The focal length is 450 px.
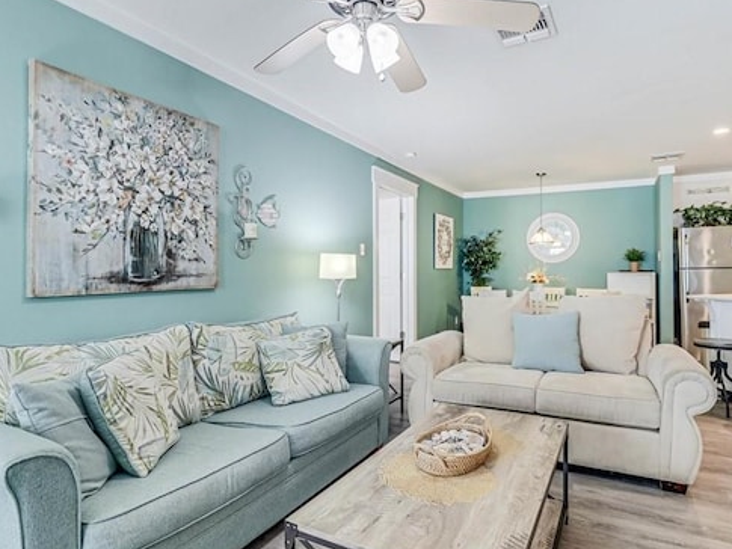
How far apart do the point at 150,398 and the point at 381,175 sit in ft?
11.7

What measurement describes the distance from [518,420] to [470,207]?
5.81 meters

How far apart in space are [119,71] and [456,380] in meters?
2.57

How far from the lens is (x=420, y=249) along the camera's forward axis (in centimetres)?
587

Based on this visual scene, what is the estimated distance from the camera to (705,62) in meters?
2.79

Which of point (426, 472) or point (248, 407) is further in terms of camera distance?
point (248, 407)

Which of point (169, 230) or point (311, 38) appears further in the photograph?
point (169, 230)

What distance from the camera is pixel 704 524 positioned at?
81.2 inches

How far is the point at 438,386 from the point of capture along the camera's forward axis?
295 centimetres

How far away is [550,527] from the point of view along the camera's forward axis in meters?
1.90

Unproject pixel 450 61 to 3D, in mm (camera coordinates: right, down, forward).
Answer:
(526, -1319, 2807)

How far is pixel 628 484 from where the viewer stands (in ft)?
8.18

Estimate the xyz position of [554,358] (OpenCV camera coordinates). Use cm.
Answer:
(127, 56, 299)

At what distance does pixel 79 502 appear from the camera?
4.23ft

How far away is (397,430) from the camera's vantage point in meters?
3.40

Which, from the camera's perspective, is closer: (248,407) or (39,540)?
(39,540)

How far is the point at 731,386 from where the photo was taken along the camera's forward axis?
3.99 m

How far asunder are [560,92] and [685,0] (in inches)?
43.4

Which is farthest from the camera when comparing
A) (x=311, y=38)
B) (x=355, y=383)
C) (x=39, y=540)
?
(x=355, y=383)

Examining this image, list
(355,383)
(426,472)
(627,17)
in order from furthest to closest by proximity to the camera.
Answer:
(355,383)
(627,17)
(426,472)

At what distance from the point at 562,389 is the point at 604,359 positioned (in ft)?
1.77

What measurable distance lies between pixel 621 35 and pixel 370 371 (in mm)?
2449

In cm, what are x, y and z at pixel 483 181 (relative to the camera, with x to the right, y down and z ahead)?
(171, -134, 651)
